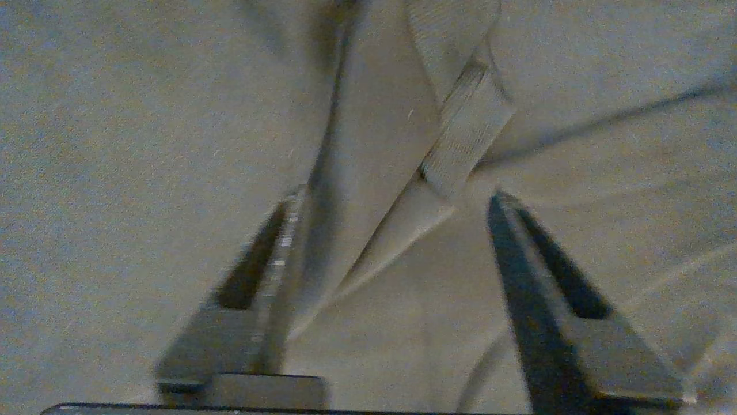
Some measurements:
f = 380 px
For this image, is the camera closer to the ribbed cuff seen at [466, 132] or not, when compared with the surface at [72, 248]?
Nope.

For this image, determine the depth of the surface at [333, 76]. Answer in a sentence.
The surface at [333, 76] lies at roughly 15.7 cm from the camera.

Need depth of the surface at [266, 83] from the camera. Answer in a sentence.
Measured from the camera, the surface at [266, 83] is 15.6 cm away.

Estimate the distance between the camera and the surface at [500, 362]. Answer in a sentence.
In this image, the depth of the surface at [500, 362] is roughly 22.3 cm.

I'm wondering how far the surface at [266, 83] is from the ribbed cuff seen at [466, 132]. Answer in a sentence.
From the ribbed cuff seen at [466, 132] to the surface at [266, 83] it is 9.5 cm.

